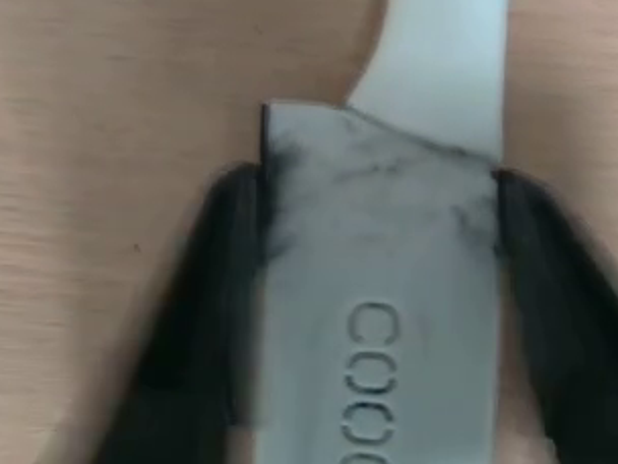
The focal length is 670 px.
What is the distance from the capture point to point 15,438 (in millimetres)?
158

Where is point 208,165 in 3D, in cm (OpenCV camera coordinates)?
(-2.4, -1.6, 16.0)

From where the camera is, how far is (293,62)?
0.162 m

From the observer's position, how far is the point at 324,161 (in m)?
0.137

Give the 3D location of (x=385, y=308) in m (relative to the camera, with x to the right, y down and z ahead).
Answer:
(0.015, 0.015, 0.129)

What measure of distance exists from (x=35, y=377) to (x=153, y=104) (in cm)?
7.0

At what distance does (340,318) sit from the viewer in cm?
13.1

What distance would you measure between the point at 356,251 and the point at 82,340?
2.80 inches

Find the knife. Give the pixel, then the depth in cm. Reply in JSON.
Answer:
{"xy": [383, 353], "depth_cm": 12.8}

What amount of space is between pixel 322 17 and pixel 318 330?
7.8cm

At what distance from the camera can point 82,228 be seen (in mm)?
160

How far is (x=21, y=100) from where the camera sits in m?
0.162

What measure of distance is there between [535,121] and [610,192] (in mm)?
26

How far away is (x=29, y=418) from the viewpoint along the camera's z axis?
15.8 centimetres

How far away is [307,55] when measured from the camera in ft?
0.530
